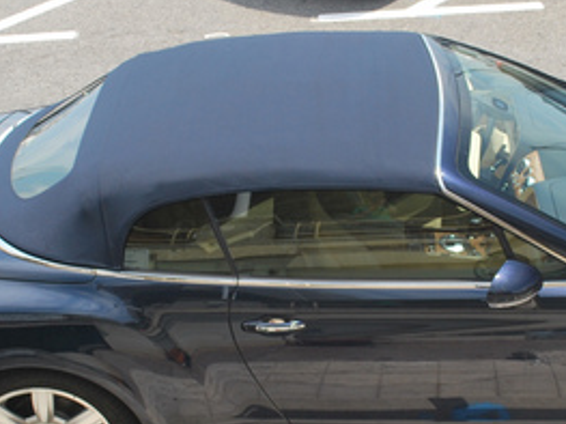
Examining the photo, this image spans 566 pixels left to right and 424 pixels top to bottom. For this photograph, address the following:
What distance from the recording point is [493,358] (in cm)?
428

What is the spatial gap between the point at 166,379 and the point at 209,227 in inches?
22.6

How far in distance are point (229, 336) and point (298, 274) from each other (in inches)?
12.9

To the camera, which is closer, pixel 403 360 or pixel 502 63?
pixel 403 360

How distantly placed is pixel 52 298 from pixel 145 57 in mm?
1298

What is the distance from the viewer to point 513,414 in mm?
4396

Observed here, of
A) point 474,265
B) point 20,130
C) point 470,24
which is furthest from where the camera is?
point 470,24

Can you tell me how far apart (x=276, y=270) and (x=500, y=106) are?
121cm

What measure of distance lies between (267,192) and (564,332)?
3.78 feet

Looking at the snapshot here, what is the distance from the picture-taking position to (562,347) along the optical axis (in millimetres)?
4240

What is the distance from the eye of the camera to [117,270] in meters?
4.37

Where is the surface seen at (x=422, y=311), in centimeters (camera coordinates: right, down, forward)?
(49, 34, 423)

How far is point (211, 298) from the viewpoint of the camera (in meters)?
4.30

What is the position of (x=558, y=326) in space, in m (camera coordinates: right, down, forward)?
(0.96, 0.40, 4.21)

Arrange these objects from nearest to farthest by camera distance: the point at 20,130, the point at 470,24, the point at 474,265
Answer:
the point at 474,265
the point at 20,130
the point at 470,24

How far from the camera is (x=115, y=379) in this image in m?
4.39

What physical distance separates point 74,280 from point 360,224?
3.39 feet

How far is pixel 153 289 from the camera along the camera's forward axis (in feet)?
14.2

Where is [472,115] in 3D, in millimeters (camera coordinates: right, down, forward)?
(723, -370, 4626)

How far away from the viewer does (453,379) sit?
4.34 m

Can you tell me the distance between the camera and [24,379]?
14.6 ft

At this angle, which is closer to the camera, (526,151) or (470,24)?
(526,151)

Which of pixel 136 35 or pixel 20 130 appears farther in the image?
pixel 136 35
